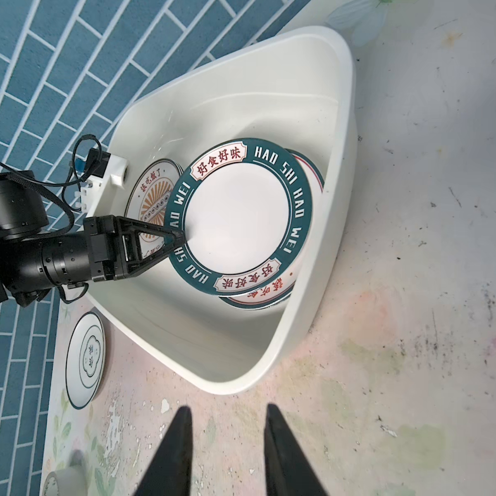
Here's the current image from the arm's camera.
Query: How far ahead, along the approach direction, is the green-lettered plate seen at (238, 224) from the gripper fingers? I need it in meters.
Result: 0.240
Query: Operator question: is the green-lettered plate seen at (238, 224) to the gripper's left in this view?
Result: no
